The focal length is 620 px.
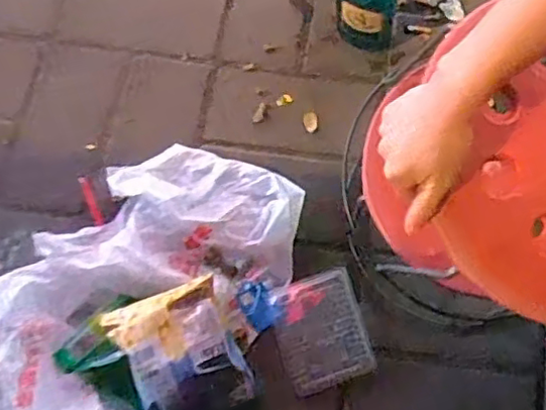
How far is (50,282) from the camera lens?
32.29 inches

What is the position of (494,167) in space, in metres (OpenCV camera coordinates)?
(0.178, -0.030, 0.473)

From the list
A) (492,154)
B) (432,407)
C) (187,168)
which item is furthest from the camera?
(187,168)

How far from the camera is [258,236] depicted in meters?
0.854

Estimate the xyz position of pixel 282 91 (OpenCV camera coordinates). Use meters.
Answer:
(0.016, -0.170, 0.916)

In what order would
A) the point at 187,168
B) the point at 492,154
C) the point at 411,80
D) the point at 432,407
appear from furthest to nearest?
1. the point at 187,168
2. the point at 432,407
3. the point at 411,80
4. the point at 492,154

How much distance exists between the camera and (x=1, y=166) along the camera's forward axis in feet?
2.988

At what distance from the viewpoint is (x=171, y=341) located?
786 mm

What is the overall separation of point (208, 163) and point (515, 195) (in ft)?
1.677

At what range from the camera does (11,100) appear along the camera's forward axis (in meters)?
0.963

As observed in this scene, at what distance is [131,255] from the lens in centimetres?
82.9

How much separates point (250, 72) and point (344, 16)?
167 mm

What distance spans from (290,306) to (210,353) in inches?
4.54

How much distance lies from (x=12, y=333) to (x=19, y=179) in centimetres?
22.0

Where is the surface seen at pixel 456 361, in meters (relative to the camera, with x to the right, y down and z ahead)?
(0.241, 0.201, 0.804)

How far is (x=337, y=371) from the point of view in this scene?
807 millimetres

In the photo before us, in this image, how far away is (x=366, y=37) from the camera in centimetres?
90.1

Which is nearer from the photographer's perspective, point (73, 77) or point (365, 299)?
point (365, 299)

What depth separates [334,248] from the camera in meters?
0.864

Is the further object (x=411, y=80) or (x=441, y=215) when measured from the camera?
(x=411, y=80)

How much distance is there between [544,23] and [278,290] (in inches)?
21.57

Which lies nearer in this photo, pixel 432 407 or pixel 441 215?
pixel 441 215

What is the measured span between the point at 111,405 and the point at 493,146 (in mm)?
555
